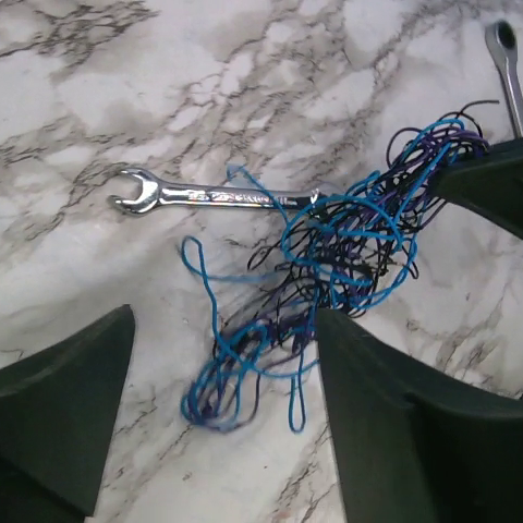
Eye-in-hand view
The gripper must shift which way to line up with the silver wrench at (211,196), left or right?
left

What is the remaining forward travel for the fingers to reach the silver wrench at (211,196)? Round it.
4in

